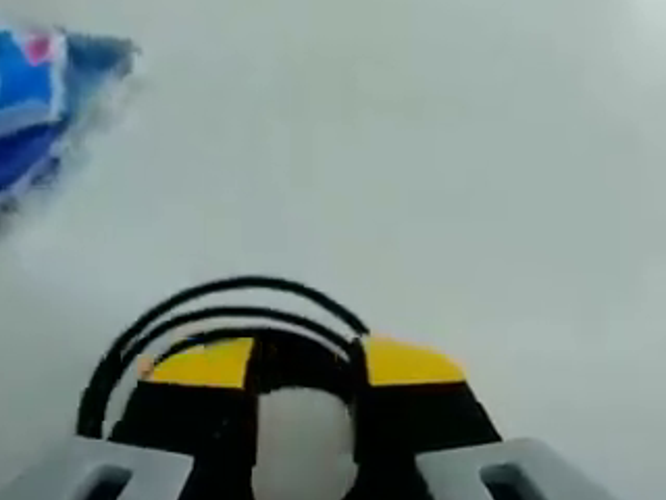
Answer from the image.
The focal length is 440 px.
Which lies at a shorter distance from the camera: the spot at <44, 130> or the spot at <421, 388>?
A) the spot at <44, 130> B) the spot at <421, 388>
B) the spot at <421, 388>
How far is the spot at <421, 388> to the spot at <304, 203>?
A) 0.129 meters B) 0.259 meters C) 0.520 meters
A) 0.129 meters
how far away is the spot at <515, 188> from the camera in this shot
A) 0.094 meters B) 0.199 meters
B) 0.199 meters
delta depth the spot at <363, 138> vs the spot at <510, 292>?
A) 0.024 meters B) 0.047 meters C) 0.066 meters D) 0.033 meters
B) 0.047 meters
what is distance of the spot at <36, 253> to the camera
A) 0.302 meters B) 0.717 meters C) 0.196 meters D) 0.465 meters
C) 0.196 meters
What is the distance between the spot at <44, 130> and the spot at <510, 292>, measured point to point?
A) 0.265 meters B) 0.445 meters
A) 0.265 meters
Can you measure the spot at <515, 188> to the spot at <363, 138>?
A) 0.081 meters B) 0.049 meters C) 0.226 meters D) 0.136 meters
A) 0.081 meters
